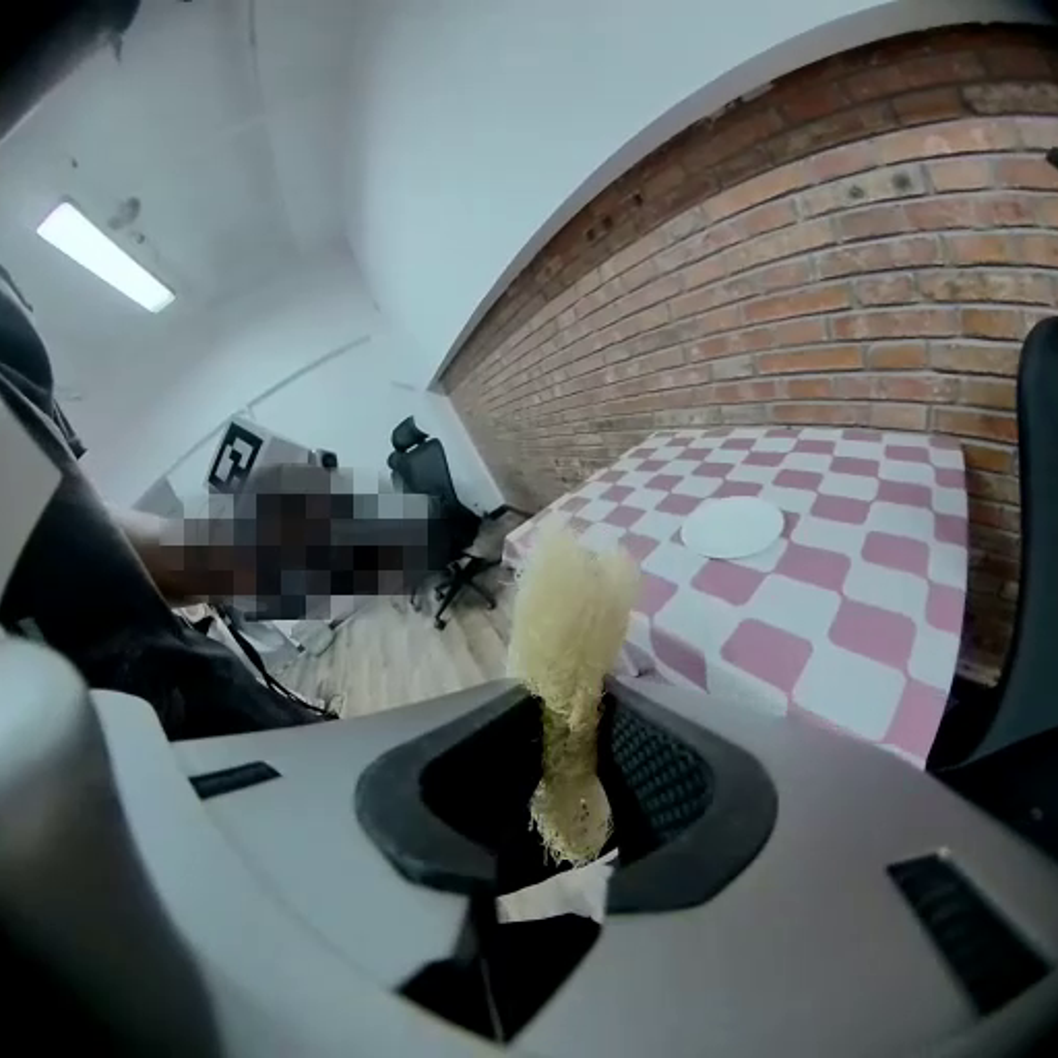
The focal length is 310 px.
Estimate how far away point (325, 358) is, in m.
2.15
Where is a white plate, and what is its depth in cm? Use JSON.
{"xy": [734, 530], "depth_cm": 44.0}
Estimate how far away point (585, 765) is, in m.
0.10
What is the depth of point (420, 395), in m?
2.64
